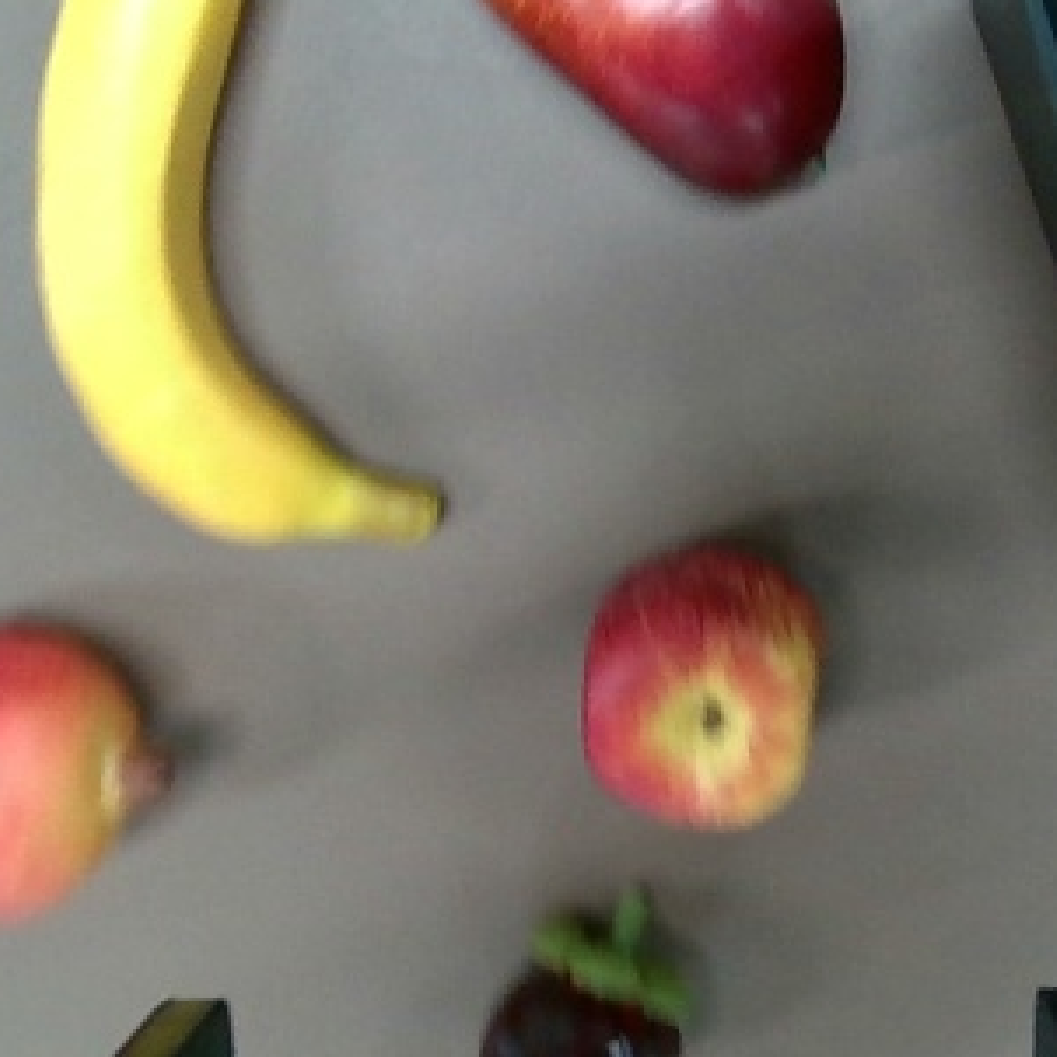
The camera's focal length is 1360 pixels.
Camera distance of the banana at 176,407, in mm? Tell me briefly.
From where the picture was taken, the banana at 176,407 is about 345 millimetres away.
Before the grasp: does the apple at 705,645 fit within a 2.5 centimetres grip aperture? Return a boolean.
False
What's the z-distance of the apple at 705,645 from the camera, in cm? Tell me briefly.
The camera sees the apple at 705,645 at a depth of 35 centimetres.
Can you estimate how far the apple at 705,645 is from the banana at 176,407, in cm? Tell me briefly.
The banana at 176,407 and the apple at 705,645 are 15 centimetres apart.
